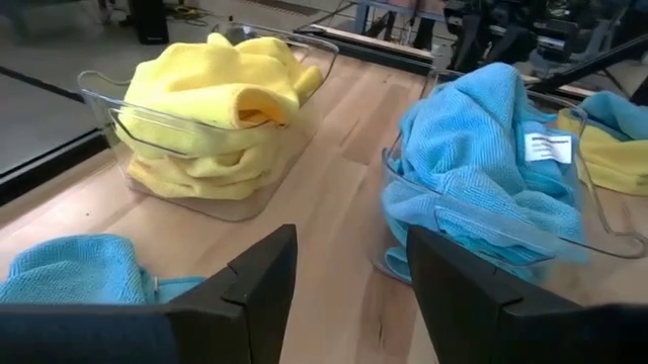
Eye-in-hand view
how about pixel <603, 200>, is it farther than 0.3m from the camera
yes
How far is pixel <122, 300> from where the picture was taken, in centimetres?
21.1
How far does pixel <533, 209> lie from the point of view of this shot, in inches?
8.4
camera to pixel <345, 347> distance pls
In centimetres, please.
23.0
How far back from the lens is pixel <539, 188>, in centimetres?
24.2
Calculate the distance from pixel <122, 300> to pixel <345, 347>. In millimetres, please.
152
